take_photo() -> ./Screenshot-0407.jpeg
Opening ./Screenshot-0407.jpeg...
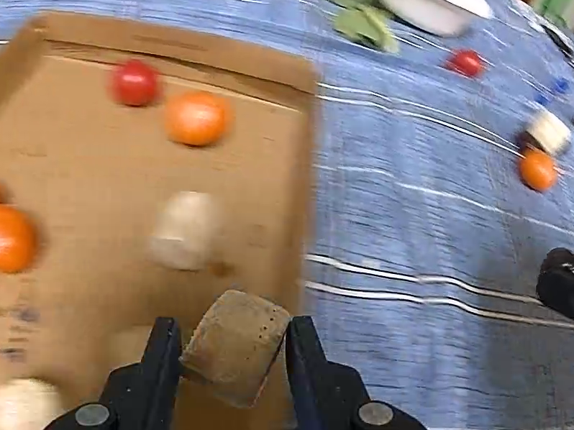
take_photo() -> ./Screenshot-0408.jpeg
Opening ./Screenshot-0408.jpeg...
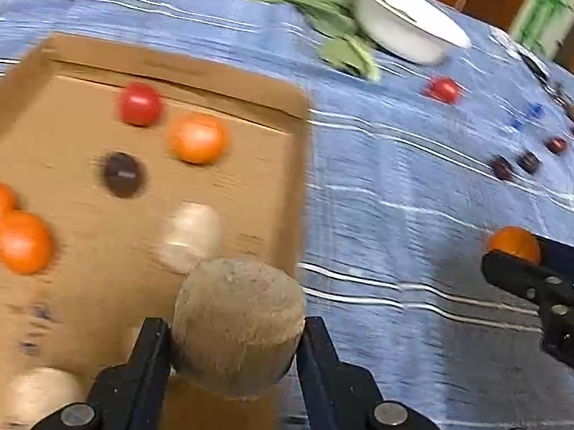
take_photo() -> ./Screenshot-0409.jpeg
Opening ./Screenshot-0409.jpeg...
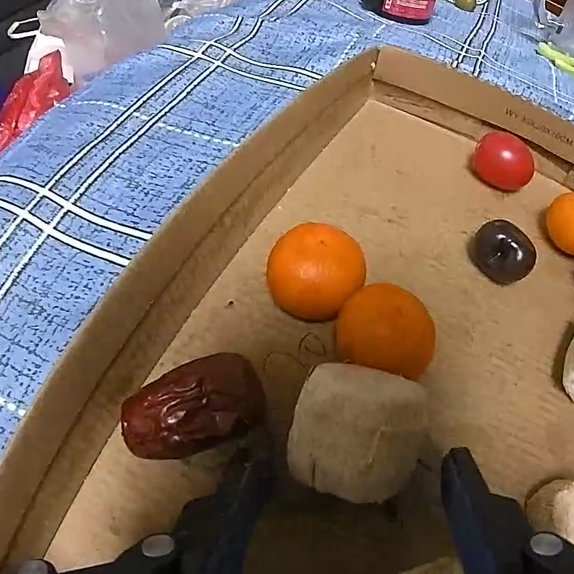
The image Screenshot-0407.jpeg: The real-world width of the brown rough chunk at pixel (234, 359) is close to 0.022 meters.
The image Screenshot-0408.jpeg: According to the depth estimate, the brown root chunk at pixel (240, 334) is 0.102 meters from the camera.
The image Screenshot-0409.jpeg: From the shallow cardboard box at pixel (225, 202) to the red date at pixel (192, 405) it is 0.076 meters.
